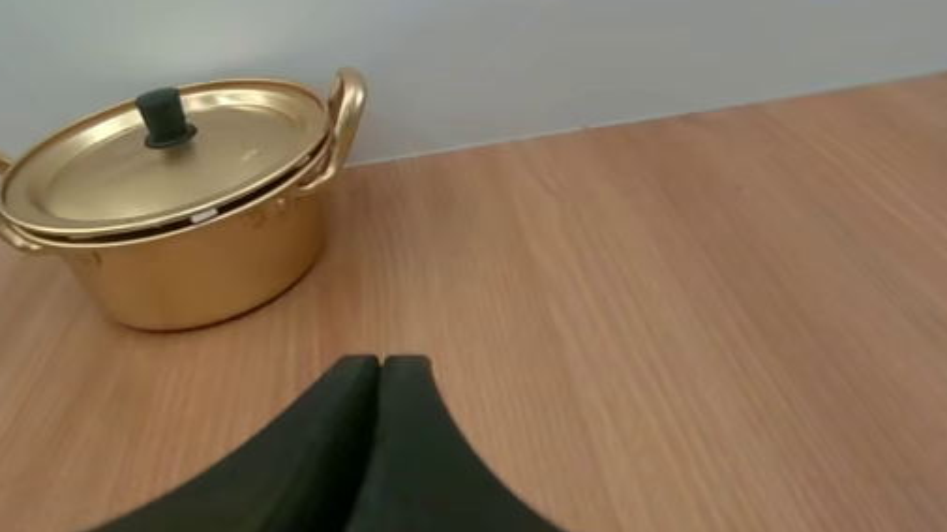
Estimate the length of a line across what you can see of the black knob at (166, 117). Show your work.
Physical span ~ 3.1 cm
Edge pixels: (159, 88), (173, 145)
Span in pixels = sqrt((173 - 159)**2 + (145 - 88)**2) = 59 px
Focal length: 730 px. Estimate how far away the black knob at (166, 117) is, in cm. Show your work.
Depth = focal length * physical span / span in pixels = 730 * 3.1 / 59 = 38.4 cm
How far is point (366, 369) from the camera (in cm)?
11.3
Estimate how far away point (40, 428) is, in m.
0.32
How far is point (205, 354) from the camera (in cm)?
35.1
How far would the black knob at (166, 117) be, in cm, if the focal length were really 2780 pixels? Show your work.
Depth = focal length * physical span / span in pixels = 2780 * 3.1 / 59 = 146.1 cm
